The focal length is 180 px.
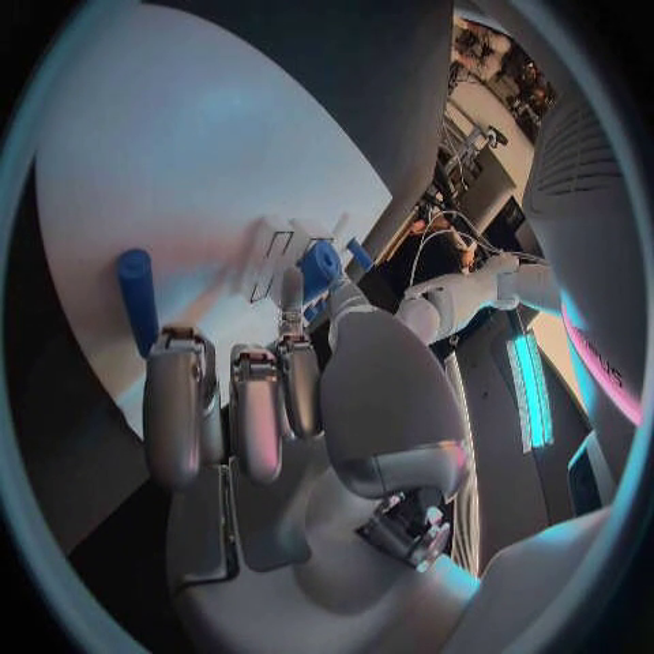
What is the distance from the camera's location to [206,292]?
0.348 ft

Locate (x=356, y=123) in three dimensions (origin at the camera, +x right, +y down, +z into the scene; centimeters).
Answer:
(2.4, -11.9, 10.2)

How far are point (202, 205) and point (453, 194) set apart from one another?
2.685 feet

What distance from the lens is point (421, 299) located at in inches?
13.89

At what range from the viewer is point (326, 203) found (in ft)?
0.494

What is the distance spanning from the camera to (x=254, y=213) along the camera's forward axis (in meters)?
0.098

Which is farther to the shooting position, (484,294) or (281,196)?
(484,294)

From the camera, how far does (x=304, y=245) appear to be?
0.135 metres

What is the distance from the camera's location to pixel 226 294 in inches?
5.00

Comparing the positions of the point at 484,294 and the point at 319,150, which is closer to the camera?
the point at 319,150

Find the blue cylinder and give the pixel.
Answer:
(136, 296)

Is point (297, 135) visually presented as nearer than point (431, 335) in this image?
Yes

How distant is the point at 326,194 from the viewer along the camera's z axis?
0.141m

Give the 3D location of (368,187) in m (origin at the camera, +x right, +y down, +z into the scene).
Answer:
(0.054, -0.131, 0.190)

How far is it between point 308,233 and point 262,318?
107mm

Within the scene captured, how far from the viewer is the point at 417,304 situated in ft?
1.138

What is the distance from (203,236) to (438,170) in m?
0.741

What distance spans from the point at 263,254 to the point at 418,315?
321 millimetres
